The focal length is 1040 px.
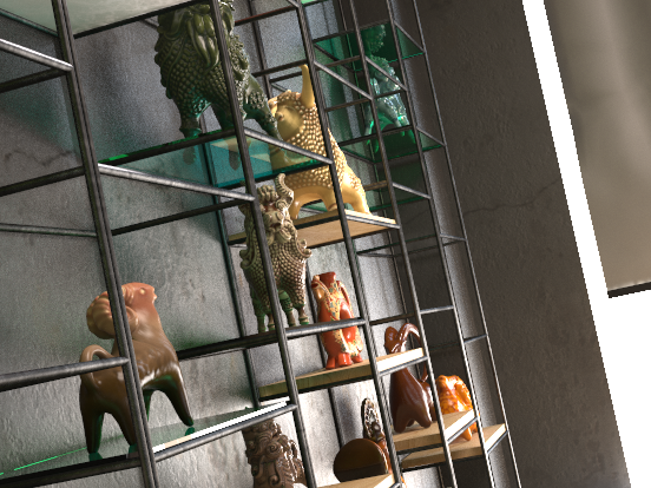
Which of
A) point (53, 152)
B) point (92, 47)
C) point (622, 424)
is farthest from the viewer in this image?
point (622, 424)

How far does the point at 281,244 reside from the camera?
1896 millimetres

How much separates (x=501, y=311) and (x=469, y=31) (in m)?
1.07

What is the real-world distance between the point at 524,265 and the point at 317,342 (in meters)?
1.40

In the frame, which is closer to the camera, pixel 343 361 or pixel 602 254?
pixel 343 361

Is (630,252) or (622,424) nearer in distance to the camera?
(630,252)

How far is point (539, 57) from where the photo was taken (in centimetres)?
413

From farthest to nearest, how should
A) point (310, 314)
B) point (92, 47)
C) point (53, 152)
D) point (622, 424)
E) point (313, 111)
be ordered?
point (622, 424) → point (310, 314) → point (313, 111) → point (92, 47) → point (53, 152)

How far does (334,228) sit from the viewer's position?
2391 mm

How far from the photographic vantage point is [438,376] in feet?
11.9

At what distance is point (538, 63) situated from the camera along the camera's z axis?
13.0 feet

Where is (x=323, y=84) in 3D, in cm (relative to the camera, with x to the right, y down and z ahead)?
(0, -50, 330)

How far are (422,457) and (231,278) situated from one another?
46.1 inches

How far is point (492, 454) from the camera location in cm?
363

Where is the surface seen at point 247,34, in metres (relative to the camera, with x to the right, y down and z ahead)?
(-0.20, -0.53, 2.70)

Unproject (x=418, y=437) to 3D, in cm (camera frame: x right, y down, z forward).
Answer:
(23, 49, 262)

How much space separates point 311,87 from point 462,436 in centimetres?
142

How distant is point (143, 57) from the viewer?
6.80 ft

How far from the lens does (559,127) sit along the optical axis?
13.4 ft

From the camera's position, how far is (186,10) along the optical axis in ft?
6.09

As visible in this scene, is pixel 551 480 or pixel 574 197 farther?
pixel 574 197

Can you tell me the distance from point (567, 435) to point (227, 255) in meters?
2.02

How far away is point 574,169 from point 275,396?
2.25m
